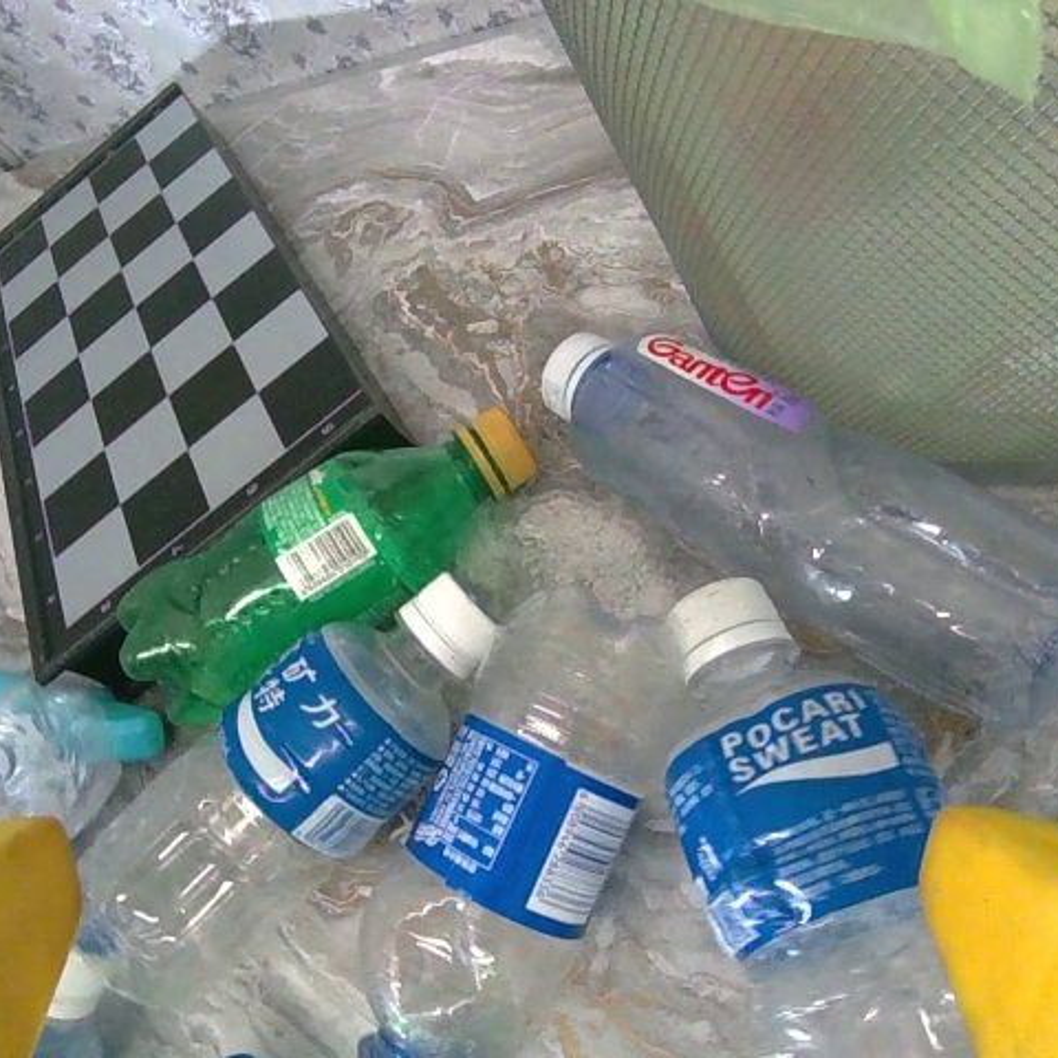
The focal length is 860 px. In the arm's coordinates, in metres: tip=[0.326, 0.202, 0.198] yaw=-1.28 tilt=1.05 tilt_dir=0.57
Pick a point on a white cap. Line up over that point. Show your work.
White cap: at (726, 616)
Spot straight below the gripper: (746, 951)
Offset right in the picture ≈ 0.006 m (measured in the arm's xy plane; from this camera angle, the point appears left of the landing spot)
Offset up in the picture ≈ 0.083 m
Picture right, in the arm's axes = (cos(yaw), sin(yaw)) = (cos(-1.28), sin(-1.28)) = (0.287, -0.958)
Picture up, in the arm's axes = (-sin(yaw), cos(yaw)) = (0.958, 0.287)
Move = offset right × picture right + offset up × picture up = 0.006 × (0.287, -0.958) + 0.083 × (0.958, 0.287) = (0.081, 0.018) m
Target = tip + move = (0.326, 0.202) + (0.081, 0.018) = (0.407, 0.220) m
Distance to move = √(0.081² + 0.018²) = 0.083 m
Already lined up (within 0.02 m)? 0.083 ≥ 0.02, so no
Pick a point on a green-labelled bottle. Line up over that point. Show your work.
Green-labelled bottle: at (369, 527)
Spot straight below the gripper: (746, 951)
Offset right in the picture ≈ -0.104 m
Offset up in the picture ≈ 0.134 m
Picture right, in the arm's axes = (cos(yaw), sin(yaw)) = (cos(-1.28), sin(-1.28)) = (0.287, -0.958)
Picture up, in the arm's axes = (-sin(yaw), cos(yaw)) = (0.958, 0.287)
Move = offset right × picture right + offset up × picture up = -0.104 × (0.287, -0.958) + 0.134 × (0.958, 0.287) = (0.099, 0.138) m
Target = tip + move = (0.326, 0.202) + (0.099, 0.138) = (0.425, 0.340) m
Distance to move = √(0.099² + 0.138²) = 0.170 m
Already lined up (within 0.02 m)? 0.170 ≥ 0.02, so no
